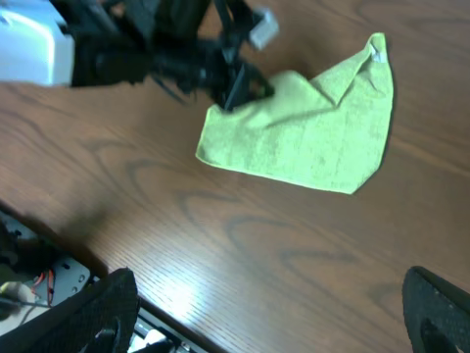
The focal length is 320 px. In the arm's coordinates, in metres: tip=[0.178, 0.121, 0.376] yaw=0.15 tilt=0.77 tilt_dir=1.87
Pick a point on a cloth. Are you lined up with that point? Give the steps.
Cloth: pixel (302, 137)
Spot straight below the gripper: (305, 286)
Offset right in the picture ~ 0.003 m
Offset up in the picture ~ 0.232 m
Picture right, in the arm's axes = (cos(yaw), sin(yaw)) = (cos(0.15), sin(0.15)) = (0.989, 0.149)
Picture up, in the arm's axes = (-sin(yaw), cos(yaw)) = (-0.149, 0.989)
Move = offset right * picture right + offset up * picture up = 0.003 * (0.989, 0.149) + 0.232 * (-0.149, 0.989) = (-0.032, 0.230) m
New position = tip + move = (0.178, 0.121) + (-0.032, 0.230) = (0.146, 0.351) m
Length of the move = sqrt((-0.032)**2 + 0.230**2) = 0.232 m
Lined up (within 0.02 m)? 0.232 >= 0.02, so no
